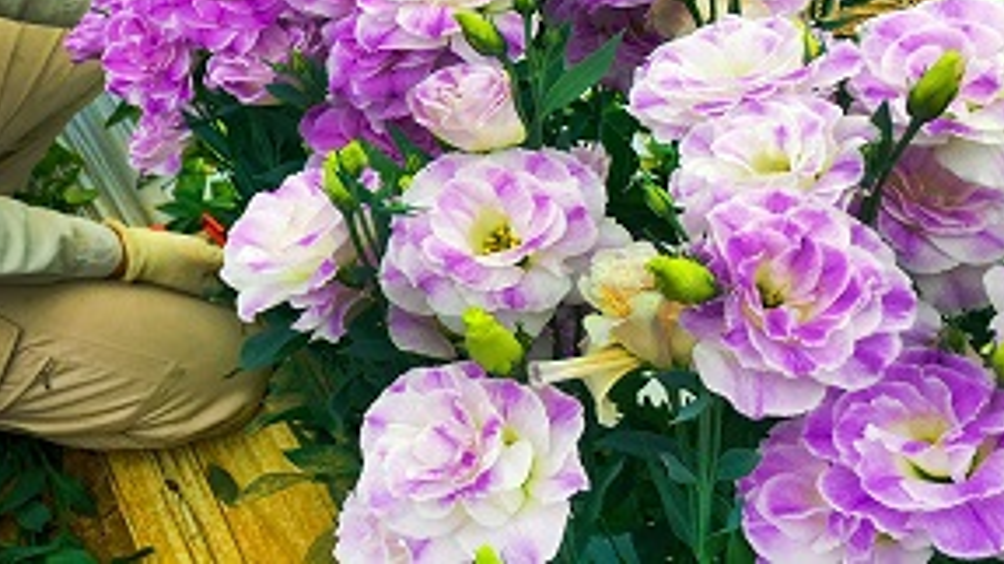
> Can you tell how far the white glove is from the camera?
6.7 ft.
